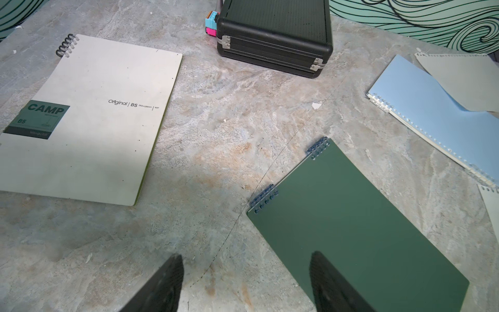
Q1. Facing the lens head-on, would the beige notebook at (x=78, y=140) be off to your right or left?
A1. right

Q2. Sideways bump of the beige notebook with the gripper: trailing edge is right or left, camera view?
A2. right

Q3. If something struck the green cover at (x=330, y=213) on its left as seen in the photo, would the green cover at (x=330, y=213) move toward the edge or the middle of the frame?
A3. the edge

